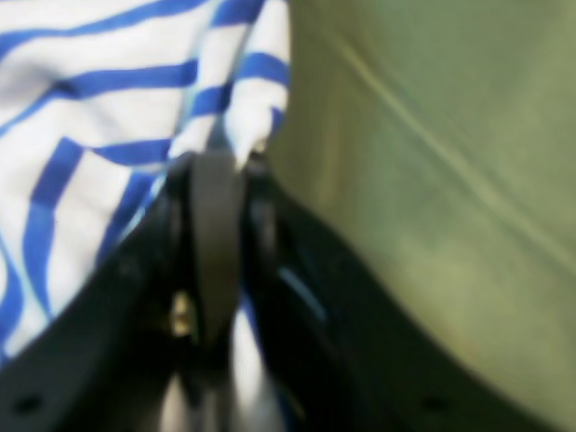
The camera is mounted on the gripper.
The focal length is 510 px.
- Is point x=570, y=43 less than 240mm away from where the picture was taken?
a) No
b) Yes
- b
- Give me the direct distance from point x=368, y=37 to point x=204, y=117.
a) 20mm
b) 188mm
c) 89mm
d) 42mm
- d
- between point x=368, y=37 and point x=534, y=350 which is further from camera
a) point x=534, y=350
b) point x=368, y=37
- b
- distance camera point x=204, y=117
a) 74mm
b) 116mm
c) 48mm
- b
